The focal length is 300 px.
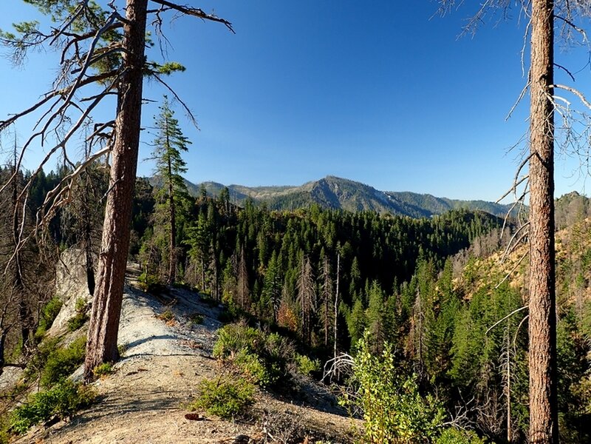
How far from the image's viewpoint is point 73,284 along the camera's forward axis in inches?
581

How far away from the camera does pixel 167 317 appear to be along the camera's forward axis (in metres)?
11.1

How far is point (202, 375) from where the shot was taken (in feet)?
20.6

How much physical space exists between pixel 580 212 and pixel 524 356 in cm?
7207

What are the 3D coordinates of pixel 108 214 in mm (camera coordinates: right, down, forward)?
(-3224, -134, 5109)

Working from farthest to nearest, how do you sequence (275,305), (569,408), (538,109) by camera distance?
(275,305)
(569,408)
(538,109)

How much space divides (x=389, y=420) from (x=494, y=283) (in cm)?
5834

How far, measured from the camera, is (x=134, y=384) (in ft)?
18.3

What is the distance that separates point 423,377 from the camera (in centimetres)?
3058

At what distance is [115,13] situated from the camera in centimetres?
360

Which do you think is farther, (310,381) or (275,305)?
(275,305)

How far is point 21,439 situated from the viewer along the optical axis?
410 centimetres

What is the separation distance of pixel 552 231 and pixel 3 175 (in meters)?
9.89

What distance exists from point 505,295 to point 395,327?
14.8 m

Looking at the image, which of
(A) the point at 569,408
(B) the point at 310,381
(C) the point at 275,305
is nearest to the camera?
(B) the point at 310,381

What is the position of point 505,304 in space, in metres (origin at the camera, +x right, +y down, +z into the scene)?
(26.02, 10.20, 36.59)

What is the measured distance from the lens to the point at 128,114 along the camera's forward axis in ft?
16.4

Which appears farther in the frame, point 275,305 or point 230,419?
point 275,305

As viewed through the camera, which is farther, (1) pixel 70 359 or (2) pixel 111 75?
(1) pixel 70 359

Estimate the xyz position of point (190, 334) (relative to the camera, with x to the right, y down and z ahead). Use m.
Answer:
(-3.55, 3.80, 10.03)

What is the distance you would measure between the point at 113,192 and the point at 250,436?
169 inches

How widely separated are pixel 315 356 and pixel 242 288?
24393mm

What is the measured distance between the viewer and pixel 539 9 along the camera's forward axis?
355 cm
